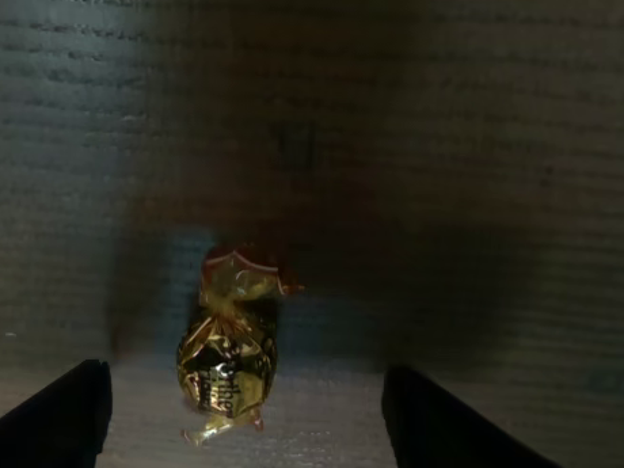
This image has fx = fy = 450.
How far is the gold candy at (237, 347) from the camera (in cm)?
8.7
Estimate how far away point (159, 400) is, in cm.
10.9
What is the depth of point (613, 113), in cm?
7.5
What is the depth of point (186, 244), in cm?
8.9
